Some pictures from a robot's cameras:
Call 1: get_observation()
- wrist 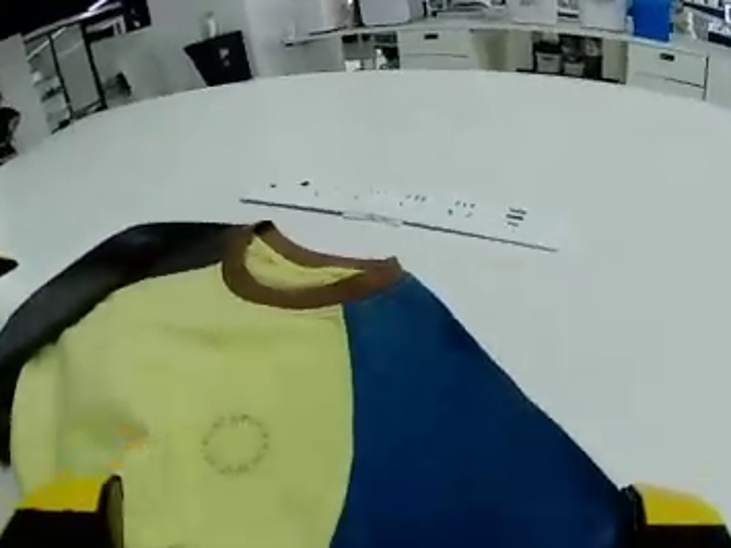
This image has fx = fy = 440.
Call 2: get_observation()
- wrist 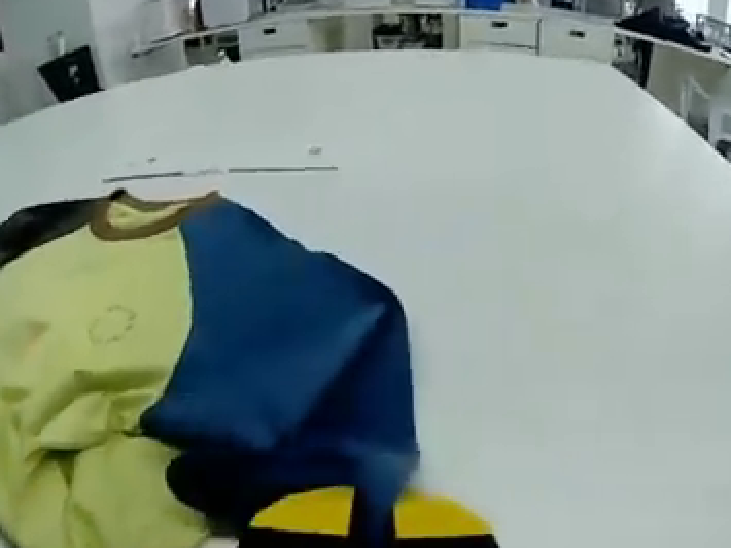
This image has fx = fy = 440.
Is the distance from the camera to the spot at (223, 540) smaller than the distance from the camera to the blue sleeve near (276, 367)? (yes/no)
Yes

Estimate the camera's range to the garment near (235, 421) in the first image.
Approximately 19.7 cm

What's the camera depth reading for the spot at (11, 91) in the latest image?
Approximately 221.2 cm

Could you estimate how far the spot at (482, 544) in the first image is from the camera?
Approximately 13.2 cm

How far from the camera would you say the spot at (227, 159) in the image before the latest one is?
Approximately 54.1 cm

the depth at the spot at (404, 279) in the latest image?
Approximately 25.3 cm

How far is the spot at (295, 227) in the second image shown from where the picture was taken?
Approximately 30.9 cm

